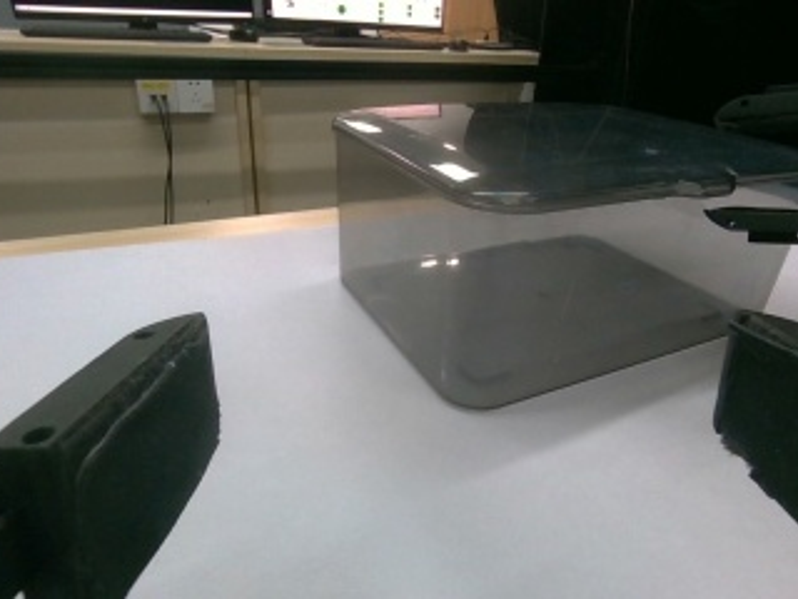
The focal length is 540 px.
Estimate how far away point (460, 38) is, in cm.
195.9
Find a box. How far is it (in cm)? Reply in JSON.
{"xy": [542, 268], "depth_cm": 22.0}
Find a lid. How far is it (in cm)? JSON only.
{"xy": [512, 155], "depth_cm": 24.0}
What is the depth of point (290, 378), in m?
0.261
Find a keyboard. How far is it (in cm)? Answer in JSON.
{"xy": [188, 36], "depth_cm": 144.7}
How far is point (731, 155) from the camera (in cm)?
26.9
